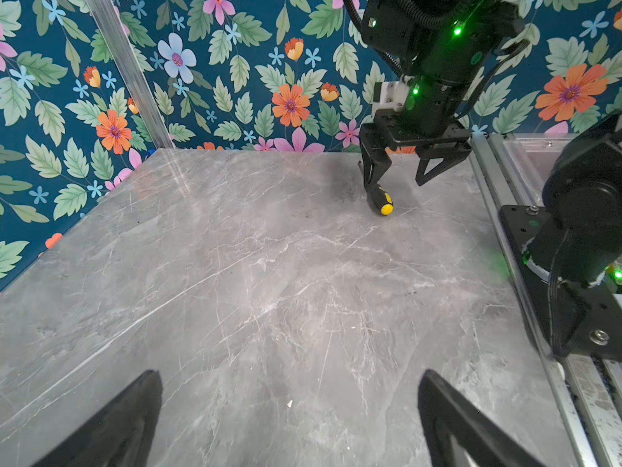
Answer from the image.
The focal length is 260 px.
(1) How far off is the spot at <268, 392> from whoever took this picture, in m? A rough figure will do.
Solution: That's 0.26 m.
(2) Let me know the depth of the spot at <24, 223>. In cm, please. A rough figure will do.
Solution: Roughly 41 cm.
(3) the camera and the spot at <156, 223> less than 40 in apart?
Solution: Yes.
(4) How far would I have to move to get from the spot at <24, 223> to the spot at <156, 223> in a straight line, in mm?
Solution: Around 219 mm.
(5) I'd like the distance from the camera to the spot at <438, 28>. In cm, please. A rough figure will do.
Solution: I'd estimate 23 cm.
